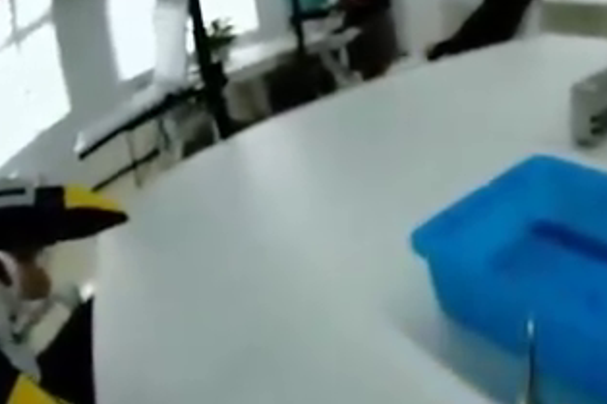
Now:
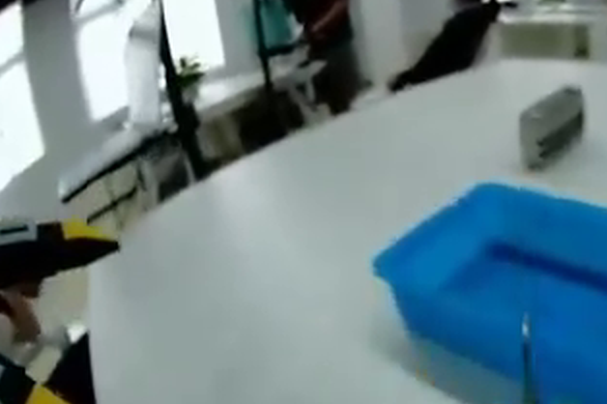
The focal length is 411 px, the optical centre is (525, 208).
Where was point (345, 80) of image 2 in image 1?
[380, 48]
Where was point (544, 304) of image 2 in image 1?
[597, 295]
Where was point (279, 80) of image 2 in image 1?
[312, 45]
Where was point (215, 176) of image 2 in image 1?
[240, 138]
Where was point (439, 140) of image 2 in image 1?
[481, 110]
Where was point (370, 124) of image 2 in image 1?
[406, 91]
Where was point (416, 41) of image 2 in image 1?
[455, 12]
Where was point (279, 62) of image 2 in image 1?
[313, 27]
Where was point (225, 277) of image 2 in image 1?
[243, 243]
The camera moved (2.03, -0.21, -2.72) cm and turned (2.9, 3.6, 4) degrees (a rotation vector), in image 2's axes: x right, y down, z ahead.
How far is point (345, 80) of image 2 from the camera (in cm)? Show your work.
Match in image 1: (380, 48)
Lens distortion: too large to triangulate
Depth: about 223.5 cm
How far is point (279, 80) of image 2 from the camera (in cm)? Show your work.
Match in image 1: (312, 45)
Lens distortion: too large to triangulate
Depth: about 171.9 cm
